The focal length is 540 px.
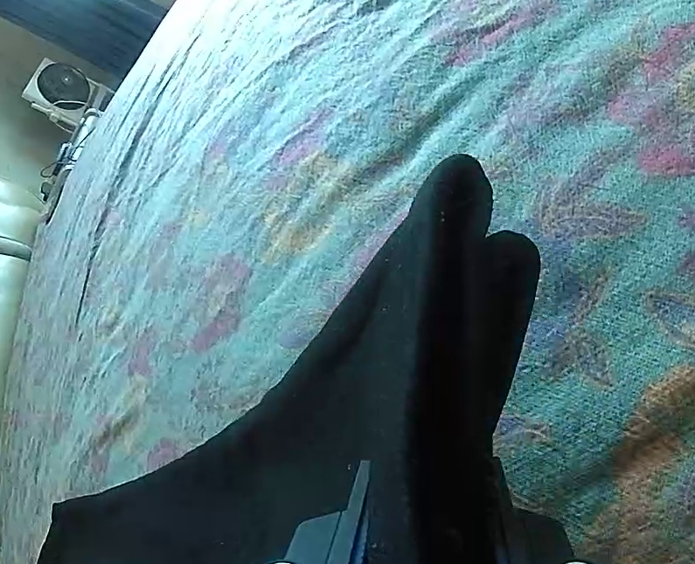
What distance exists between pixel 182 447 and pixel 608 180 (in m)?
0.302

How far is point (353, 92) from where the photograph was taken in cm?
31.3

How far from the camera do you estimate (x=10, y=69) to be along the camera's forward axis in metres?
2.625

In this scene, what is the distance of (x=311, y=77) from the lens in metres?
0.372

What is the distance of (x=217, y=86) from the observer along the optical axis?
0.569m

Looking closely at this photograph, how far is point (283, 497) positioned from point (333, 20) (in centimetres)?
34.0

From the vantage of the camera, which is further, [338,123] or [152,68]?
[152,68]

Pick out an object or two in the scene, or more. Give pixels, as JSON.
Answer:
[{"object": "pants", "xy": [431, 404]}]

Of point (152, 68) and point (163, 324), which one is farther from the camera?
point (152, 68)

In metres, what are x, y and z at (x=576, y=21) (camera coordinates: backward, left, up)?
(-0.199, -0.094, 0.117)

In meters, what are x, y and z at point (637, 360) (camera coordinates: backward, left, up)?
(-0.136, -0.083, -0.021)

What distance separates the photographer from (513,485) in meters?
0.151

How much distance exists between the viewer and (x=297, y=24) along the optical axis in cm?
44.4

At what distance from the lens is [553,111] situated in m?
0.191

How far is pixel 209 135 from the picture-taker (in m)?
0.513

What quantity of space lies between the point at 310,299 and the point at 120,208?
1.972 feet

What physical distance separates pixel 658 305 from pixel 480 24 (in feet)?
0.574

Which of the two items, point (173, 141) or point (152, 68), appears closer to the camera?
point (173, 141)
